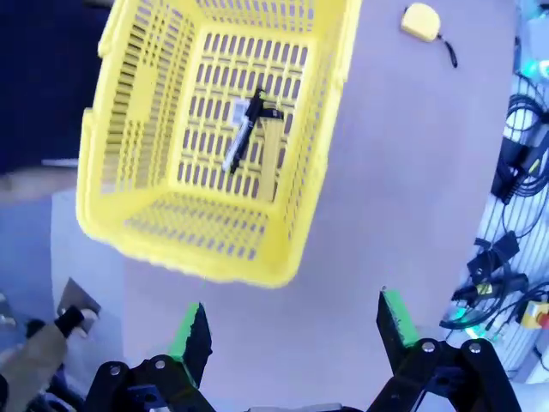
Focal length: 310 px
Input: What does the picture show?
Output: A robot gripper's view of a pale work surface with a yellow plastic basket holding a few small items.
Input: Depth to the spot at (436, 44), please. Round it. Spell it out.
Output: forty-one centimetres
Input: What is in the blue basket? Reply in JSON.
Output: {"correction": "The basket is yellow, not blue.", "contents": ["a black and white pen-like item", "a light yellowish item with a dark end"]}
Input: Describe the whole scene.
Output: A yellow slotted basket with a few small items inside sits on a pale surface, with a small yellow object with a dark strap near the top right. Black gripper fingers with green parts reach in from the bottom edge. Dark cables and equipment run along the right side, and part of a person seems to be visible at the left.
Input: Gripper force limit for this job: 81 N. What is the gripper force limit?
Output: 81 N
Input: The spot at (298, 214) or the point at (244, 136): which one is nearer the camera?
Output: the spot at (298, 214)
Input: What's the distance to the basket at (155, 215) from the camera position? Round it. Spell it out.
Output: thirty-nine centimetres
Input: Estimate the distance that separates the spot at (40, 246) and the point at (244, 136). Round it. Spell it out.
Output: one hundred ninety centimetres
